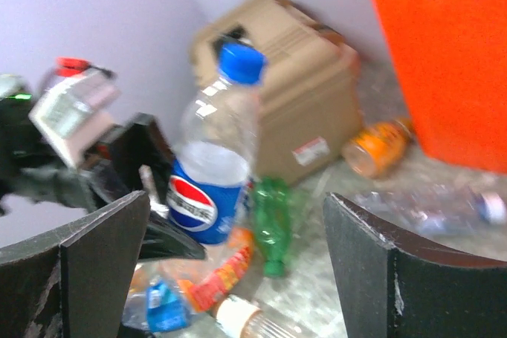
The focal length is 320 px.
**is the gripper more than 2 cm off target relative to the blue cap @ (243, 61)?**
No.

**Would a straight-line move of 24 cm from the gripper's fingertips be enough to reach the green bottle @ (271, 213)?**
No.

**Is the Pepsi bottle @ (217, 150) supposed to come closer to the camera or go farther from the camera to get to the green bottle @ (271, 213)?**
farther

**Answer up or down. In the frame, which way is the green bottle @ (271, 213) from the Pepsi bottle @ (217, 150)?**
down

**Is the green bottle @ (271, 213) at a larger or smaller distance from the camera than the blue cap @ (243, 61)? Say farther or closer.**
farther

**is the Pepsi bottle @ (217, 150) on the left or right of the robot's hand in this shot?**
left

